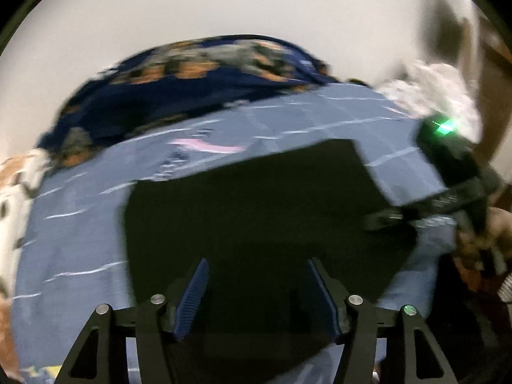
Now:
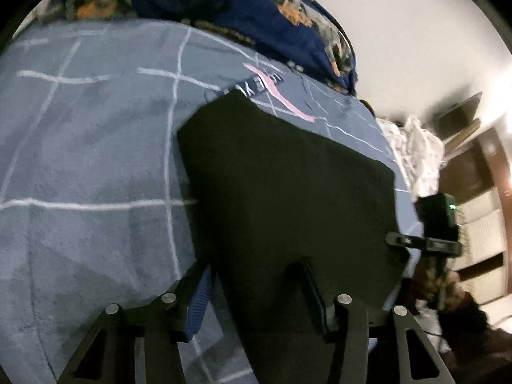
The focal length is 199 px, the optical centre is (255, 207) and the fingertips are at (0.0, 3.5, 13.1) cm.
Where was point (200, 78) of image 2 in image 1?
[130, 179]
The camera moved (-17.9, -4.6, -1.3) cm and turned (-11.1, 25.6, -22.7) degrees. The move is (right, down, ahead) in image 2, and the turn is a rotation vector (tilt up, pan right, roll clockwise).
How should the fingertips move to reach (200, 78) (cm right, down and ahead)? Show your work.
Same point in image 1: (130, 179)
Lens distortion: too large to triangulate
Estimated depth ≈ 17.0 cm
Right of the camera ≈ -5.7 cm
Down from the camera ≈ -13.5 cm
From the fingertips = (right, down, depth) − fingertips = (-5.7, -13.5, 17.0) − (0.0, 3.5, 13.1) = (-5.7, -17.0, 3.9) cm
Between the fingers? no
